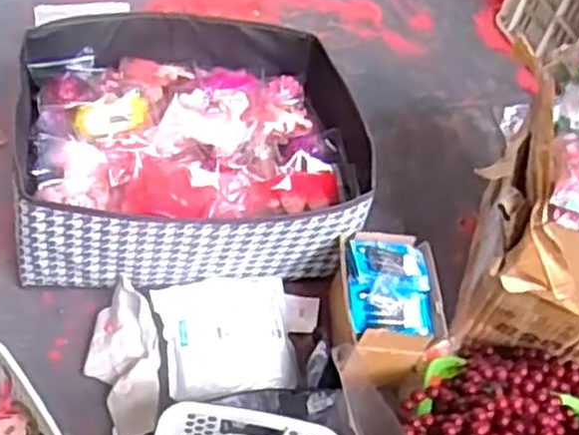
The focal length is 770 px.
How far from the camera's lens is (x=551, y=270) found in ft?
2.69

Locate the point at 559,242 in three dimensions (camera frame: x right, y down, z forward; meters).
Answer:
(0.267, 0.026, 0.812)

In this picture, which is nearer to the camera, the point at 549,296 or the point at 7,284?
the point at 549,296

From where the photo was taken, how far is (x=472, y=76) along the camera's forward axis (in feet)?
4.54

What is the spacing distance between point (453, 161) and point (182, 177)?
500 millimetres

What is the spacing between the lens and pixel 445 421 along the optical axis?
2.649 ft

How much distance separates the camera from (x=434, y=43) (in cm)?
144.2

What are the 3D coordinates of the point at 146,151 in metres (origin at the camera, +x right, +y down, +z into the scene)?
(-0.171, -0.079, 0.905)

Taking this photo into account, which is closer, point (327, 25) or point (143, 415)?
point (143, 415)

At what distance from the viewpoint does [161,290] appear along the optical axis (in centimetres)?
93.1

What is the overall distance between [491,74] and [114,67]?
2.234ft

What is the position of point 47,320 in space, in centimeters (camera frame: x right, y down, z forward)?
(-29.7, 12.6, 90.8)

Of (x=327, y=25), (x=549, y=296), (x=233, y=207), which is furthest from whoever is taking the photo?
(x=327, y=25)

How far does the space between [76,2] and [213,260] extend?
652mm

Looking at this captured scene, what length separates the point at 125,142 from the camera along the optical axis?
91.6 cm

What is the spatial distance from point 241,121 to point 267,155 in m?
0.07

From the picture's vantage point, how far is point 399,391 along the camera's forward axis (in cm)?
95.4

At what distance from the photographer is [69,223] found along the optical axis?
80.2 centimetres

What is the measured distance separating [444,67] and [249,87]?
478 millimetres

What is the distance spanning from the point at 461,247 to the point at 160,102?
465 mm

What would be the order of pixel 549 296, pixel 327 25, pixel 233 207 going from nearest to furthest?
pixel 549 296, pixel 233 207, pixel 327 25

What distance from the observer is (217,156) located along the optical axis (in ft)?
3.09
